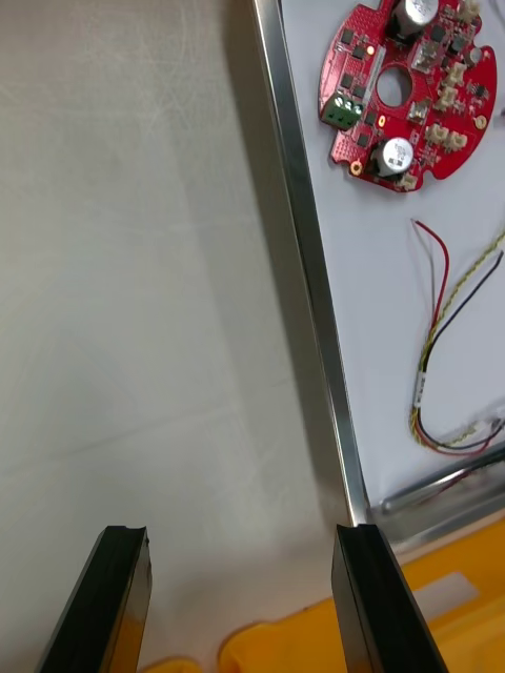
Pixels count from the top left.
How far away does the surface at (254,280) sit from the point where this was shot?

8.7 inches

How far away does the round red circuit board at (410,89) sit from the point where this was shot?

8.2 inches

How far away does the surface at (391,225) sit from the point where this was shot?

9.1 inches

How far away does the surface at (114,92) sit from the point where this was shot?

7.0 inches

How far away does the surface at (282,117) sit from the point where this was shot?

6.9 inches

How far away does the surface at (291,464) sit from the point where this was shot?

10.3 inches

